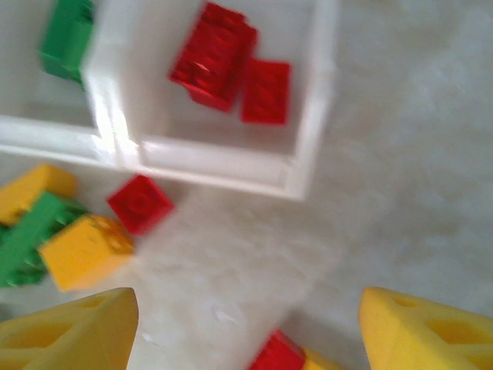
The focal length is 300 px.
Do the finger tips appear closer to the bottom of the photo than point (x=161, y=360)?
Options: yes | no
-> no
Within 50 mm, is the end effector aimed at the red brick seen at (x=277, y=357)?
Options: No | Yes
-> No
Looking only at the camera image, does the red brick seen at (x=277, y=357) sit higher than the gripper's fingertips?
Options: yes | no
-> no
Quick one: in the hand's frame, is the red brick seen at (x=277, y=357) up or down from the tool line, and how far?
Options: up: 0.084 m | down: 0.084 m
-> down: 0.084 m
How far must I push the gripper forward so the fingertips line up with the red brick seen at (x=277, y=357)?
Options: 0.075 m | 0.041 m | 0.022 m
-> 0.041 m
